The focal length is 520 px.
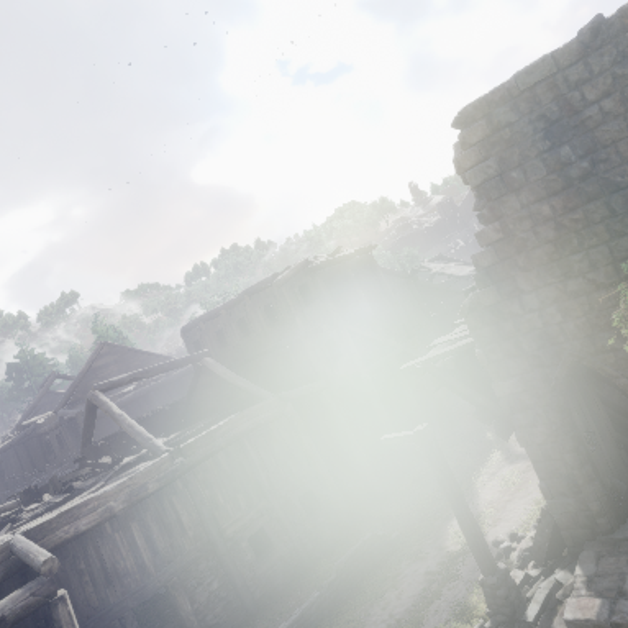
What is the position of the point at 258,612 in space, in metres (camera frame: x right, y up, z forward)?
(-1.70, -9.53, 18.09)

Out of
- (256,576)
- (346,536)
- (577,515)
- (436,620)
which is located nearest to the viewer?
(577,515)

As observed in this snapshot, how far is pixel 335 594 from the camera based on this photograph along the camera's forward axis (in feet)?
53.8

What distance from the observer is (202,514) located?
18.0 m

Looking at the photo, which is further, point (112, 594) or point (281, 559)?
point (281, 559)

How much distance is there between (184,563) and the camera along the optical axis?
17326mm

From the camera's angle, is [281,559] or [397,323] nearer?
[281,559]

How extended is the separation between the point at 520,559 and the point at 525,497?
3.67 meters

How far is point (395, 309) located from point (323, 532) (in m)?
12.0

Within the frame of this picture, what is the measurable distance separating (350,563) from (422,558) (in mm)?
2271

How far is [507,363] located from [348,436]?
12.0 meters

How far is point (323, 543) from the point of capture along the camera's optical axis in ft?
66.9

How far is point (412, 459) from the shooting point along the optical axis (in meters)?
25.8

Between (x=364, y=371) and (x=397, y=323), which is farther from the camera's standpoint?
(x=397, y=323)

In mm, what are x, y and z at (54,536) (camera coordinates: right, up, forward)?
(-6979, -5985, 15526)

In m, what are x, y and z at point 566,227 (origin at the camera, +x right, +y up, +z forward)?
(5.06, 1.75, 10.01)

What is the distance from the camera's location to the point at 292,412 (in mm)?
21166

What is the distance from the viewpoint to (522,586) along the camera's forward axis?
12.4m

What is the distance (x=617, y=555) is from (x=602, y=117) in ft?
29.1

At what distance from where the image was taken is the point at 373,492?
74.9 ft

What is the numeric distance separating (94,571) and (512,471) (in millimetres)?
14056

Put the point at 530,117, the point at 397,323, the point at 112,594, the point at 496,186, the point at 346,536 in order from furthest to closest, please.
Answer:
the point at 397,323 → the point at 346,536 → the point at 112,594 → the point at 496,186 → the point at 530,117

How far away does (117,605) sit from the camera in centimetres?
1597
